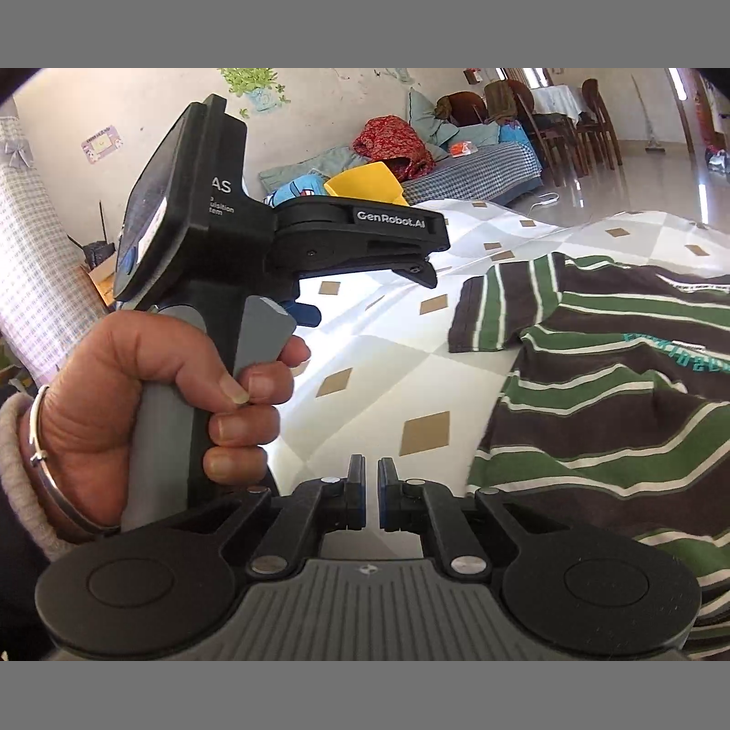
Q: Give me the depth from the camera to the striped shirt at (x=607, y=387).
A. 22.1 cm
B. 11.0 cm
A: A
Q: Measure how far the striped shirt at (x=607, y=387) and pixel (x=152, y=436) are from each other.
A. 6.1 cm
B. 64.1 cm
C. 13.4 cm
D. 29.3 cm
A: D
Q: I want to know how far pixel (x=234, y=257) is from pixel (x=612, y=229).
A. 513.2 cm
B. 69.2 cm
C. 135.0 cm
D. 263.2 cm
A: B
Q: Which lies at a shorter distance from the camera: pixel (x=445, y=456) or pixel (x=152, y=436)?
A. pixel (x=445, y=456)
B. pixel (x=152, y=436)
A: B
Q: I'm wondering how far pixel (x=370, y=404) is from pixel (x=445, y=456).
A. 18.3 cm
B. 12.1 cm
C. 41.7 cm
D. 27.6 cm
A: B
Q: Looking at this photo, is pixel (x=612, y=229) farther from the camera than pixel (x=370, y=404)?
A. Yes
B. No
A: A
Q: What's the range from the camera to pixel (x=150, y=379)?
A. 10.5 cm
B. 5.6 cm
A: A
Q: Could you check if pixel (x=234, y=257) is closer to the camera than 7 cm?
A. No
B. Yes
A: A
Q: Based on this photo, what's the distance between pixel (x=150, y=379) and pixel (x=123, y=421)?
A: 1.9 cm
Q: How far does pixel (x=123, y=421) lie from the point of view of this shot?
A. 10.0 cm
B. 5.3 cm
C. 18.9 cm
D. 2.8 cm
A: A
